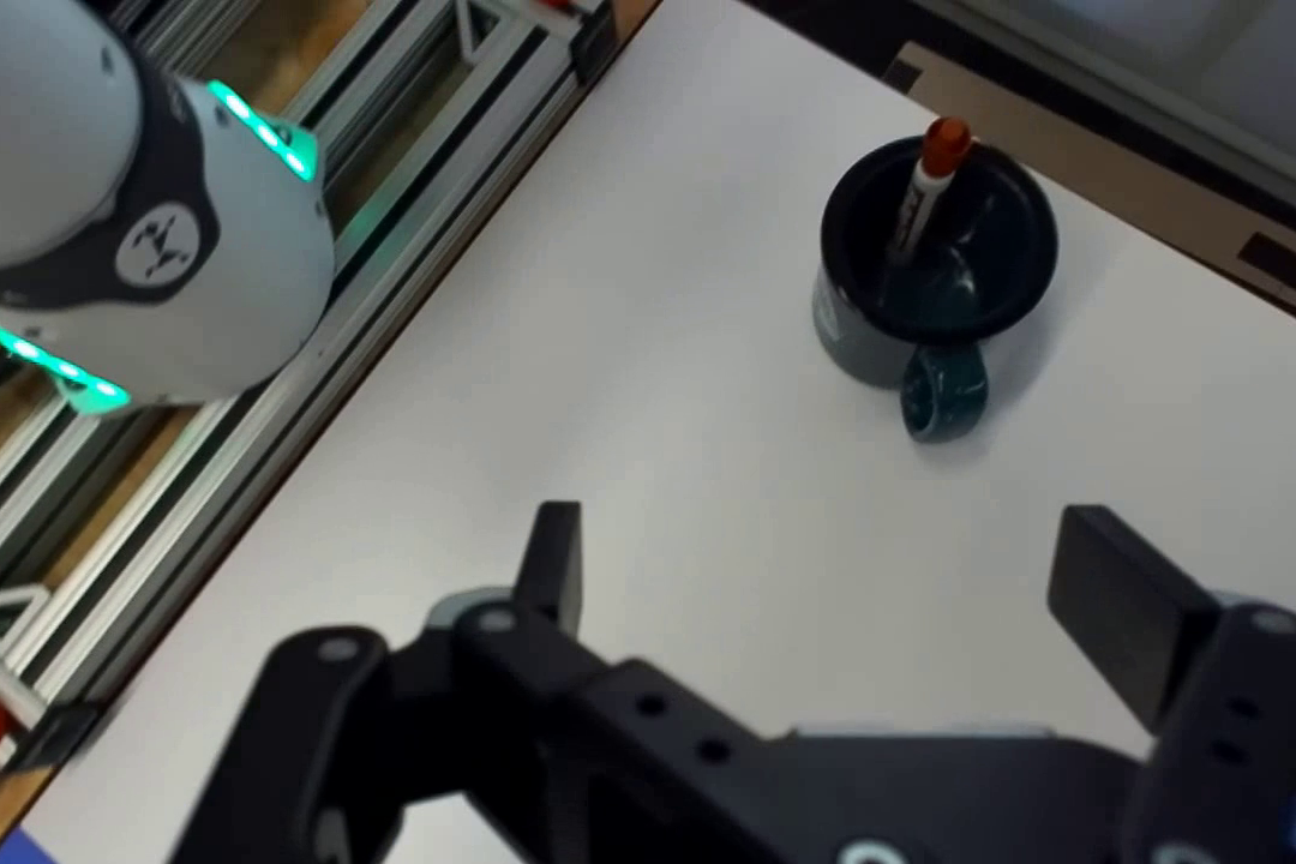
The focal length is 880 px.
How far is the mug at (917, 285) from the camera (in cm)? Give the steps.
True span ≈ 12.5 cm
Opposite edges: (869, 383), (986, 146)
Apparent span = √((986 − 869)² + (383 − 146)²) = 264 px
Depth = focal length × true span / apparent span = 880 × 12.5 / 264 = 41.7 cm
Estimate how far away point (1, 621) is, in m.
0.471
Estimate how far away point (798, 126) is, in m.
0.513
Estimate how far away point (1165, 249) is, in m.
0.483
